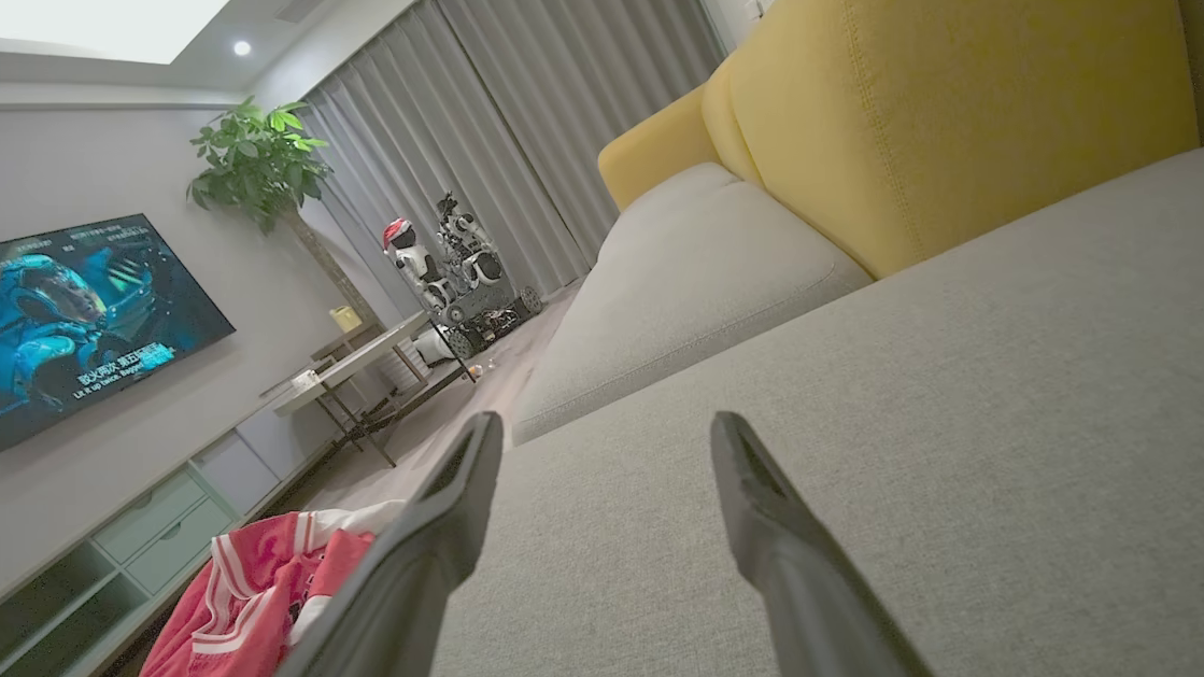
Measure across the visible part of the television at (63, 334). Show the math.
True size ≈ 73.3 cm
Opposite edges: (15, 239), (97, 401)
Size in the image = √((97 - 15)² + (401 - 239)²) = 182 px
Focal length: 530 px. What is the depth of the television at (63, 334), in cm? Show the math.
Depth = focal length · true size / size in the image = 530 · 73.3 / 182 = 213.5 cm
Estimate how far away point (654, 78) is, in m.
3.37
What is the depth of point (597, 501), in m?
0.39
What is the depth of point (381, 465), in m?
2.36
